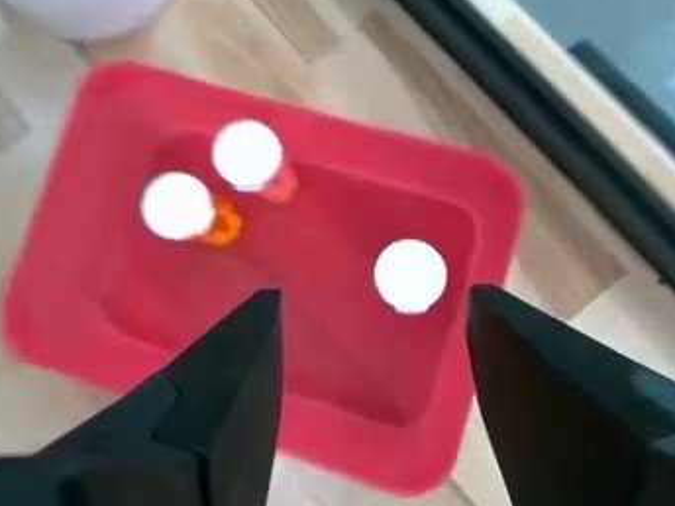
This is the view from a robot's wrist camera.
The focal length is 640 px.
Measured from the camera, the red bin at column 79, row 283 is 29.8 centimetres away.
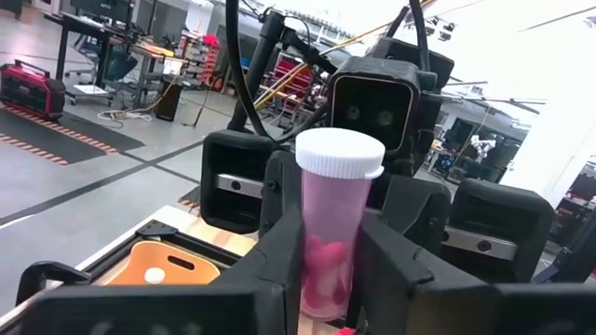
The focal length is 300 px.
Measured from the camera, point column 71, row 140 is 264.5 centimetres away.
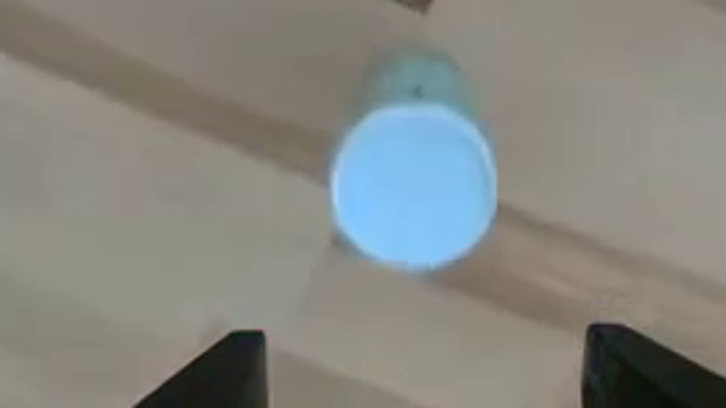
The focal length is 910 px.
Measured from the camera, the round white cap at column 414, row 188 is 14.1 centimetres away.
